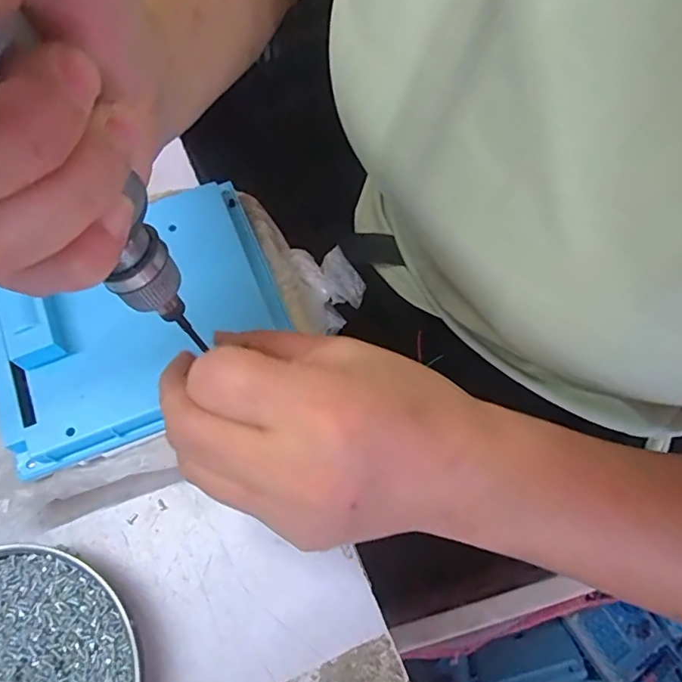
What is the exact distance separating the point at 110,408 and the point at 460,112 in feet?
0.673

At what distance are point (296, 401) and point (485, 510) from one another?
0.291 feet

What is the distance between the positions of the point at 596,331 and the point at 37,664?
306 mm

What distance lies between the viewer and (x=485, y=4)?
19.5cm

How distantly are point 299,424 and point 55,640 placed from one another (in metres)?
0.204

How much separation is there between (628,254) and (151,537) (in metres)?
0.260

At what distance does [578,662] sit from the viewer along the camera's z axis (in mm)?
676

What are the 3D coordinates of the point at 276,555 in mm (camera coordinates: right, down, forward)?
(-37, 122, 287)

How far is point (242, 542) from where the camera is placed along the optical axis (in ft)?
0.945

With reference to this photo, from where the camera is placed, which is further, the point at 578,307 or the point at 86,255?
the point at 578,307

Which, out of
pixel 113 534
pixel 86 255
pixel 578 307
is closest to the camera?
pixel 86 255

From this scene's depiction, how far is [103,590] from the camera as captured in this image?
10.04 inches

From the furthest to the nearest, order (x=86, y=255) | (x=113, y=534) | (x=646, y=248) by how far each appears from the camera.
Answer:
(x=113, y=534), (x=646, y=248), (x=86, y=255)

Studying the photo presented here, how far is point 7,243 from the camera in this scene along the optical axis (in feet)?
0.381

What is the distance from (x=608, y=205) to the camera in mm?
191

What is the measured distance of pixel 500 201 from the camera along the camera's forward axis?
0.223 metres

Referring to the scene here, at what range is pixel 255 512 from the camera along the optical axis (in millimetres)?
175

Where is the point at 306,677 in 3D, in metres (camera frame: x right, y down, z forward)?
(-0.018, 0.173, 0.256)

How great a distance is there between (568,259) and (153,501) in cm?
24.0

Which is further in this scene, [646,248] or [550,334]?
[550,334]

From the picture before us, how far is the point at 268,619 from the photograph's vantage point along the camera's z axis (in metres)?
0.268

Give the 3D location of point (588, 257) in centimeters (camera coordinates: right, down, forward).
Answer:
(8.7, -2.8, 20.4)
